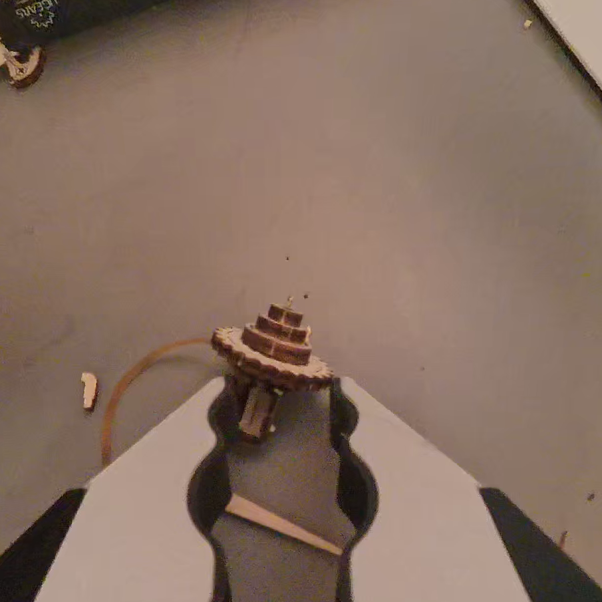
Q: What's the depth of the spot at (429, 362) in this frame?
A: approx. 16.5 centimeters
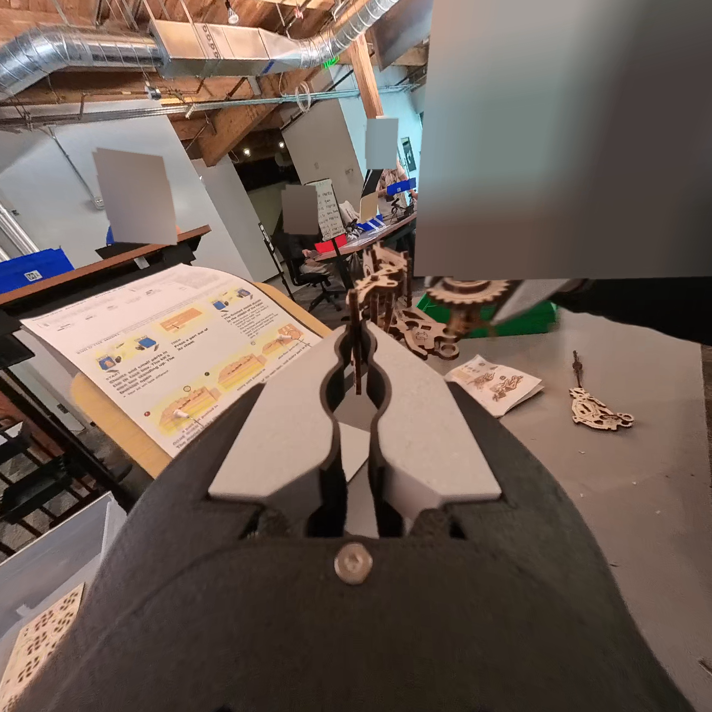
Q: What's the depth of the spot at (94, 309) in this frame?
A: approx. 49.3 centimeters
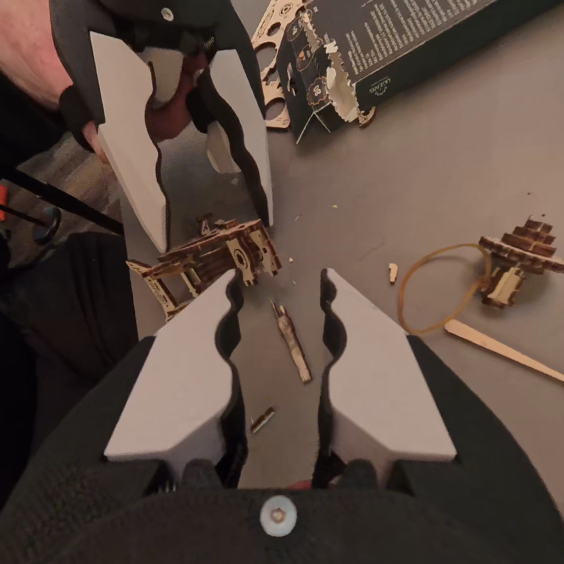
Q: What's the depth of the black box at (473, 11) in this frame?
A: approx. 17.5 centimeters
